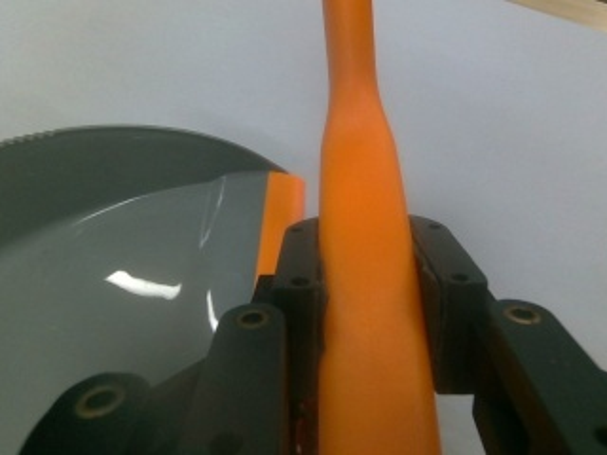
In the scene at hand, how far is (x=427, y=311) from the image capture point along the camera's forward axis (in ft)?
0.270

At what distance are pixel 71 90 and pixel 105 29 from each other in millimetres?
64

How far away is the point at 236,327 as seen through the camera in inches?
2.76

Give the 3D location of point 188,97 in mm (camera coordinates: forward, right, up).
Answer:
(231, -63, 72)

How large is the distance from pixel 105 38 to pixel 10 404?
221 mm

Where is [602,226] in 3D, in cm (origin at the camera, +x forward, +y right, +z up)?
(17.7, 13.4, 0.0)

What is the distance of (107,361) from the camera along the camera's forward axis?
0.420ft

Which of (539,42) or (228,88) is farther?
(539,42)

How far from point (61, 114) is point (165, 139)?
0.077 meters

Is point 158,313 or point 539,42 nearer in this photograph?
point 158,313

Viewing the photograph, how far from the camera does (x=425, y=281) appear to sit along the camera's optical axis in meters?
0.083

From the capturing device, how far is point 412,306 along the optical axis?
0.084m

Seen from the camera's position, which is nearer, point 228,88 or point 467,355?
point 467,355

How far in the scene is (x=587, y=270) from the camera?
16.4 centimetres

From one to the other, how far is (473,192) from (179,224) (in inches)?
5.23

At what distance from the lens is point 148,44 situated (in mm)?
261

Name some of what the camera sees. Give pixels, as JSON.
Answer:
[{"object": "orange brush", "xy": [361, 190]}]

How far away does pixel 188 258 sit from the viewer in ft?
0.541
